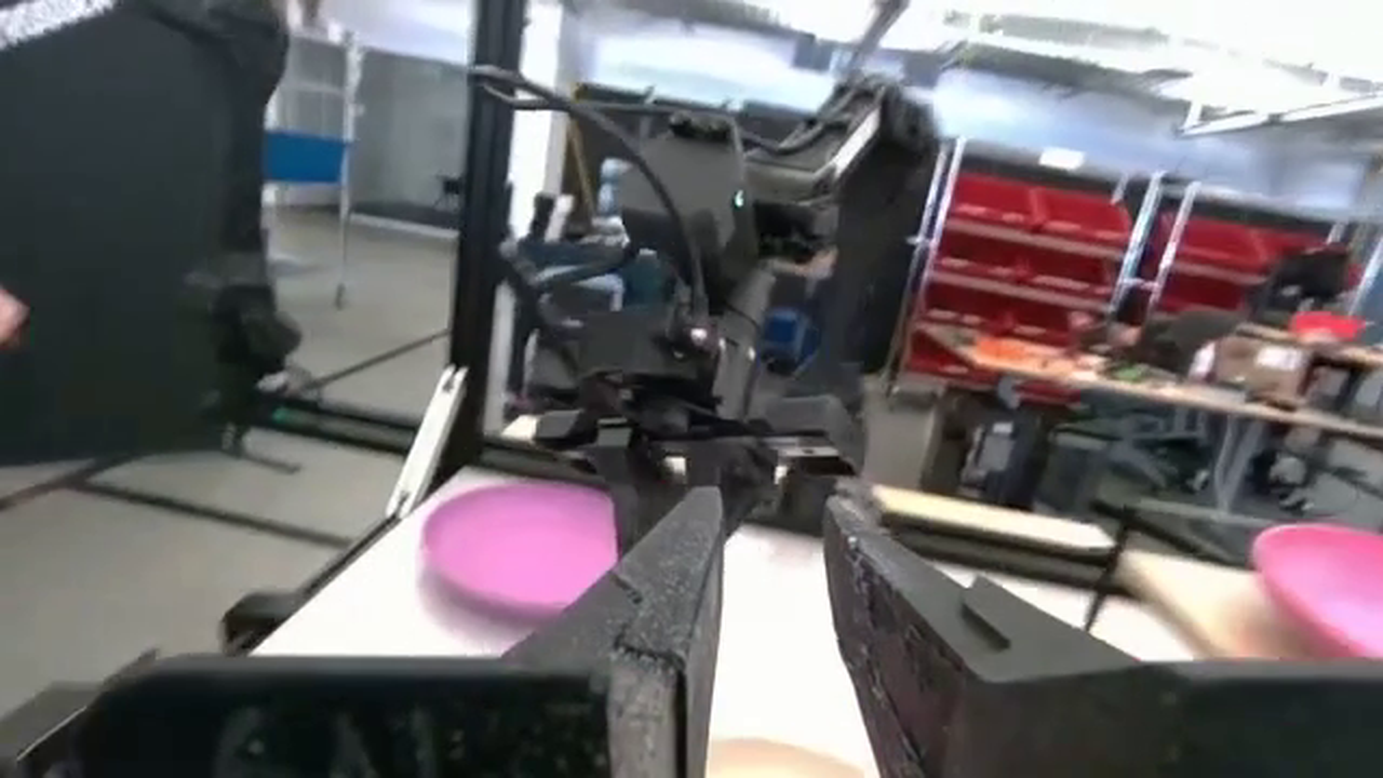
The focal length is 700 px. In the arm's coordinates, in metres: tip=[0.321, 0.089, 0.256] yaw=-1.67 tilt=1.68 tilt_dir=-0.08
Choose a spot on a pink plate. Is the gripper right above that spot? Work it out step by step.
Pink plate: at (1319, 560)
Going straight down, the gripper lands: below the picture
Gap right in the picture: about 0.347 m
Gap up in the picture: about 0.244 m
Picture right, in the arm's axes = (cos(yaw), sin(yaw)) = (cos(-1.67), sin(-1.67)) = (-0.099, -0.995)
Picture up, in the arm's axes = (-sin(yaw), cos(yaw)) = (0.995, -0.099)
Move = gap right * picture right + gap up * picture up = 0.347 * (-0.099, -0.995) + 0.244 * (0.995, -0.099) = (0.208, -0.369) m
Target = tip + move = (0.321, 0.089) + (0.208, -0.369) = (0.529, -0.280) m
Distance to move = sqrt(0.208^2 + (-0.369)^2) = 0.424 m
Lined up (within 0.02 m)? 0.424 >= 0.02, so no
